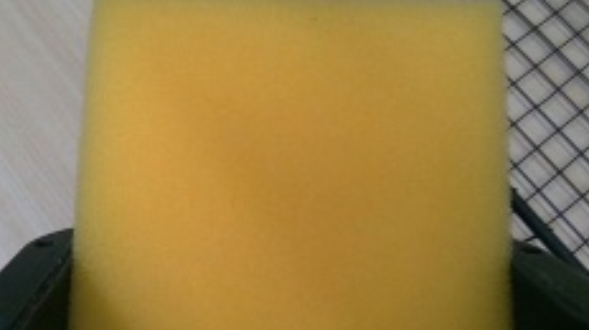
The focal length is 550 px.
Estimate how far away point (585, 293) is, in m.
0.073
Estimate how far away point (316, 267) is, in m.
0.081
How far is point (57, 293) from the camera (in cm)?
7.7
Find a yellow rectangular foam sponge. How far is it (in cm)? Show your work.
Location: (293, 260)
Edges: (74, 257), (506, 257)
Apparent size = 506 - 74 = 432 px
True size ≈ 6.5 cm
Distance = focal length * true size / apparent size = 550 * 6.5 / 432 = 8.3 cm
